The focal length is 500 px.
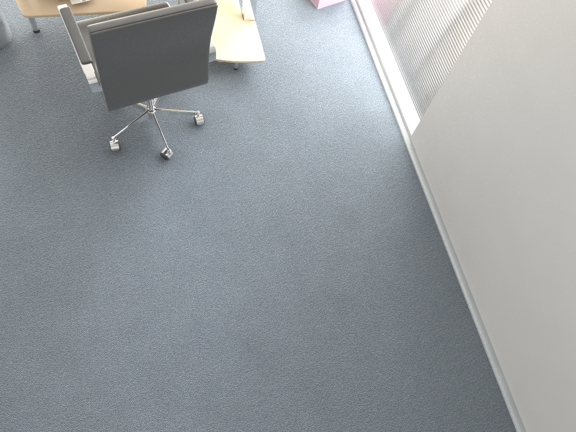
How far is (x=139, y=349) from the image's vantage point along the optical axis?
7.56ft

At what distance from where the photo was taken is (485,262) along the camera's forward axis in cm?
247

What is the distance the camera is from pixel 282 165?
2858 mm

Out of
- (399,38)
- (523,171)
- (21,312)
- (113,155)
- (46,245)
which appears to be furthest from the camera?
(399,38)

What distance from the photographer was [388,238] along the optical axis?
2741 mm

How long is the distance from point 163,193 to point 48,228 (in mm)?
595

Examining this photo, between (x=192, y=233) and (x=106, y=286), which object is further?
(x=192, y=233)

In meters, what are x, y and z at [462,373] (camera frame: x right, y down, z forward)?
(0.86, 0.78, 2.46)

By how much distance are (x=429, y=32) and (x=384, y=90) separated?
51 centimetres

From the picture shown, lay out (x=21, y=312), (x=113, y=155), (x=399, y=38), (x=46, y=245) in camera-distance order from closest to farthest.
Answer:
(x=21, y=312)
(x=46, y=245)
(x=113, y=155)
(x=399, y=38)

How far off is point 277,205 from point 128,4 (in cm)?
145

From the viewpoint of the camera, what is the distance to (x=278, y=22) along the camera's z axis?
3.36m

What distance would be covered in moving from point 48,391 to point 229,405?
79cm

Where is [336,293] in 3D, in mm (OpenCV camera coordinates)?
(247, 397, 2558)

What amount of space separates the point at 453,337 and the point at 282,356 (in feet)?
2.90

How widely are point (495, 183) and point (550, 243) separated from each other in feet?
1.32

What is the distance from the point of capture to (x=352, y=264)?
8.67 ft

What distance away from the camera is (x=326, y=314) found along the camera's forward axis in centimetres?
250

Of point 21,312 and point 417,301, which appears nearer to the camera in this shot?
point 21,312

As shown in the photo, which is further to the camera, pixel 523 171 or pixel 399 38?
pixel 399 38

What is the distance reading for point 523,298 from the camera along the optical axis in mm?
2230

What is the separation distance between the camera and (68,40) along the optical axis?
120 inches

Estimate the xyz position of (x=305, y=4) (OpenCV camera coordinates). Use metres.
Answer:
(0.12, -1.48, 3.48)
